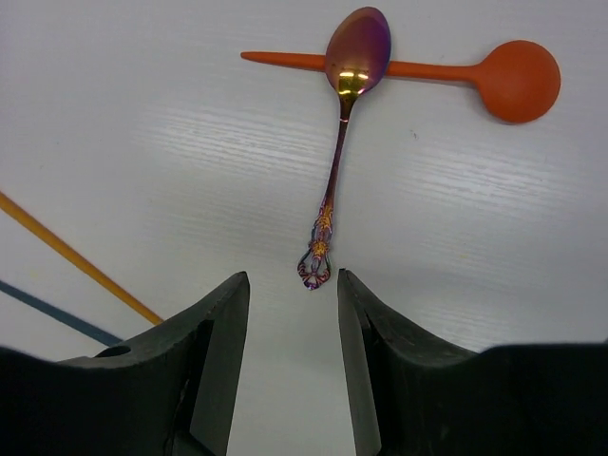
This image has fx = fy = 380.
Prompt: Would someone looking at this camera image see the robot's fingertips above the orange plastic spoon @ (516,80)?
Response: no

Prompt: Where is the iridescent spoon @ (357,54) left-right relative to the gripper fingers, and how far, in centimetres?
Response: 3.3 cm to the right

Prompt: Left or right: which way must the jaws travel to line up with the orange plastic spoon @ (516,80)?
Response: right

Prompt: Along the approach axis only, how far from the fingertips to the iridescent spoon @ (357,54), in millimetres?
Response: 117 mm

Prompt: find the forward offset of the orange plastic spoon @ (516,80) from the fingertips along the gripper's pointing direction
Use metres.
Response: 0.100 m

